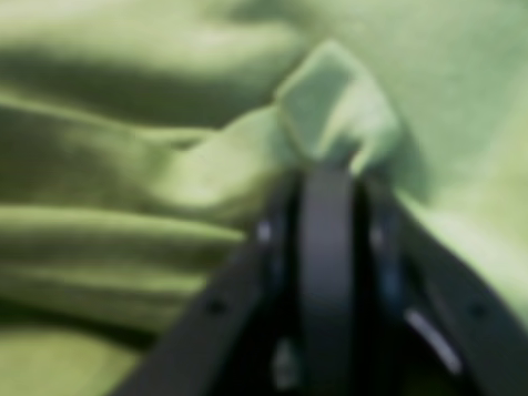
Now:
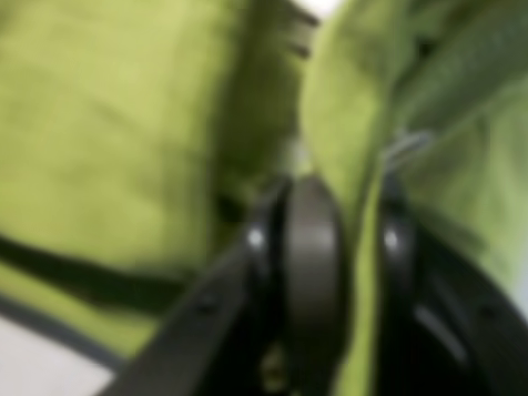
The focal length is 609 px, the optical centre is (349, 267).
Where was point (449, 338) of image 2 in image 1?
on the gripper
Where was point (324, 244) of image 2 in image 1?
moved
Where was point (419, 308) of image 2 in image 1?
on the gripper
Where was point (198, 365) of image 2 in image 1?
on the gripper
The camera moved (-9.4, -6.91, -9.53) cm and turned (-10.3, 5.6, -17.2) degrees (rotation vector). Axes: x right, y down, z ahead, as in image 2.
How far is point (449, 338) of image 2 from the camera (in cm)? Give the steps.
Match in image 1: it moves with the camera, so can't triangulate
Depth ~ 8.3 cm
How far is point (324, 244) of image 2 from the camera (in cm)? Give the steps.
Match in image 1: it moved, so can't triangulate
Depth ~ 9.2 cm
